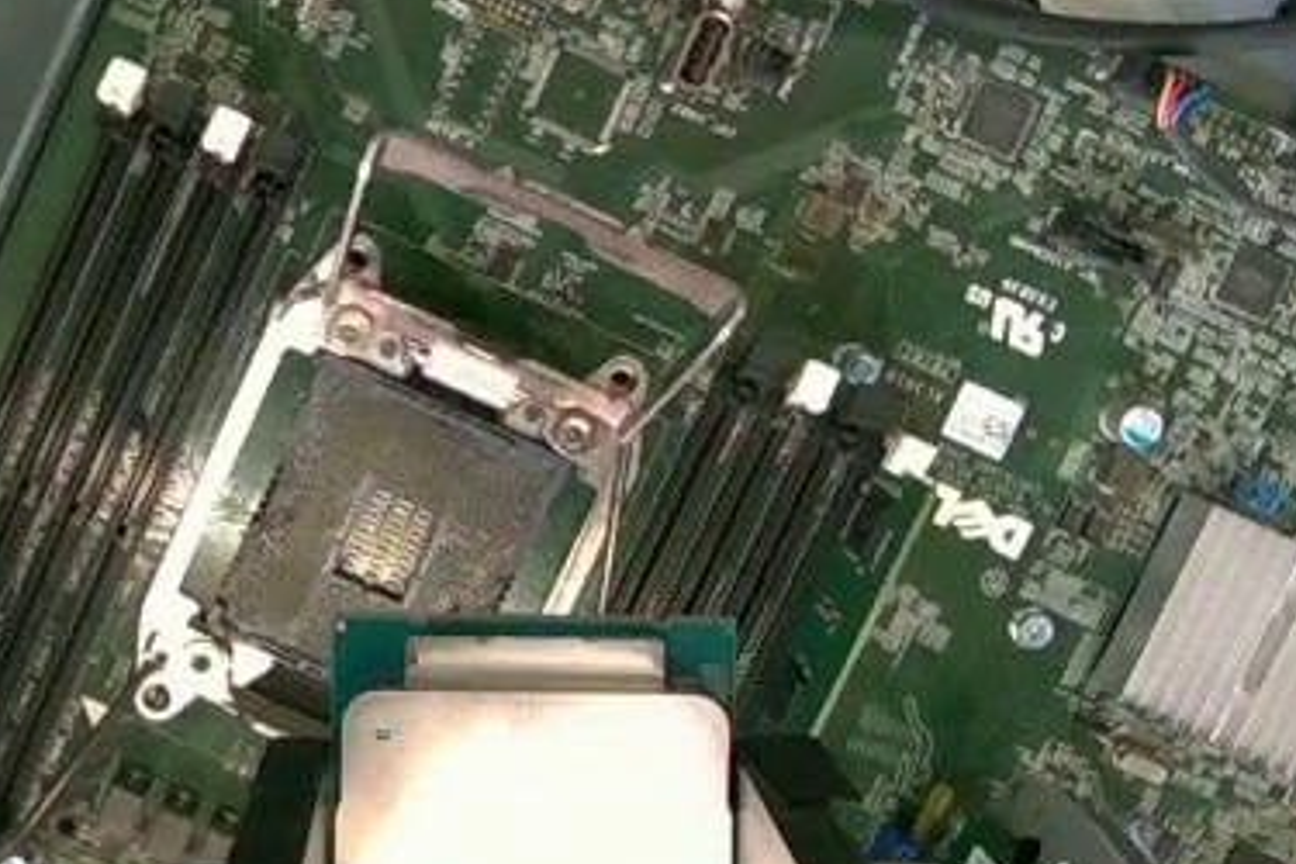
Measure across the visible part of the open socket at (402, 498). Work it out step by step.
Real size ≈ 11.7 cm
Opposite edges: (273, 725), (573, 200)
Size in pixels = √((573 − 273)² + (725 − 200)²) = 605 px
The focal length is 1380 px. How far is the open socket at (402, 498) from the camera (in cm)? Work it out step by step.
Depth = focal length × real size ÷ size in pixels = 1380 × 11.7 ÷ 605 = 26.7 cm
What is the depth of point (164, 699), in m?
0.268
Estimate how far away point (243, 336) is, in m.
0.264
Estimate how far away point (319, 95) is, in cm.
26.2
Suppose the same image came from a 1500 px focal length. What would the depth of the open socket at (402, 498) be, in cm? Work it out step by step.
Depth = focal length × real size ÷ size in pixels = 1500 × 11.7 ÷ 605 = 29.0 cm
